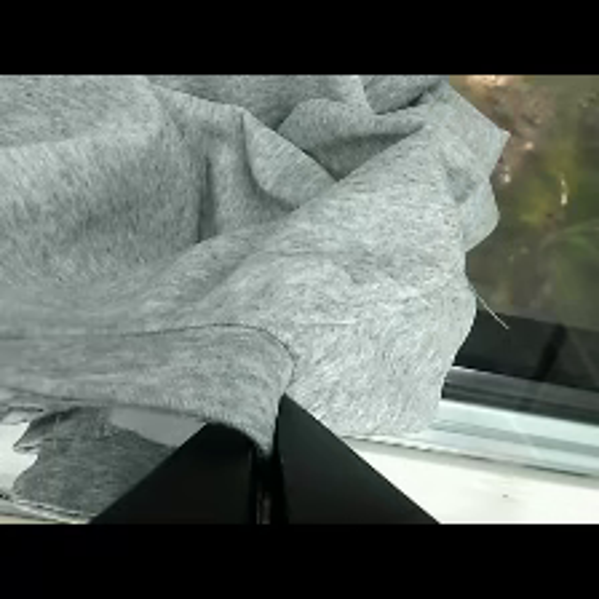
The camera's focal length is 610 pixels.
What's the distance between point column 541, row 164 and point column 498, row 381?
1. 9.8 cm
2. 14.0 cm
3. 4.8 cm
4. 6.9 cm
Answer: 2
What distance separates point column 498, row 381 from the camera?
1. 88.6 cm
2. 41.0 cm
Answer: 2
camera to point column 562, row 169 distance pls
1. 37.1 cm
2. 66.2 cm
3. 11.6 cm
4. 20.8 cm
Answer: 1
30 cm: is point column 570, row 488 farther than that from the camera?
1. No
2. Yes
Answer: 2
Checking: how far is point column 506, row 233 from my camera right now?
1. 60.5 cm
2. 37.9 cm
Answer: 2
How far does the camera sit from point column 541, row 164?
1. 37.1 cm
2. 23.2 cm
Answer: 1
